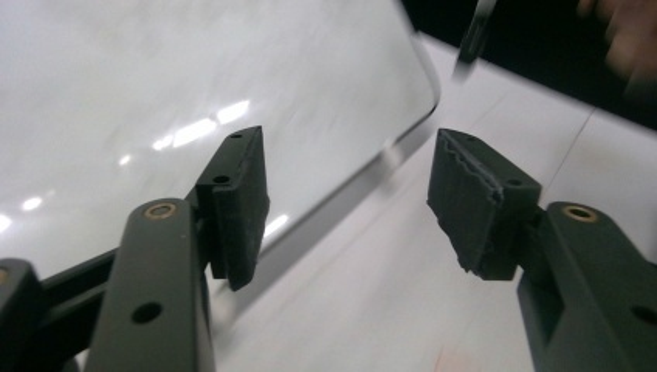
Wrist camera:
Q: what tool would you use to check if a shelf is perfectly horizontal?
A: a spirit level
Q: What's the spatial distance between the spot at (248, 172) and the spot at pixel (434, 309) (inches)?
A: 7.0 in
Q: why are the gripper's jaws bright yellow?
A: they aren't yellow, the gripper's jaws are black or dark grey.
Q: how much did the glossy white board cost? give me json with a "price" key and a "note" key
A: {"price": null, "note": "can't tell the price from a photo"}
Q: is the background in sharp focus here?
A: no, the background is pretty blurry, while the gripper looks sharper.
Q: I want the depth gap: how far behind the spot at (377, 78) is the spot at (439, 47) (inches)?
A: 9.0 in
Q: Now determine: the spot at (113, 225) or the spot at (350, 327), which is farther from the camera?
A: the spot at (350, 327)
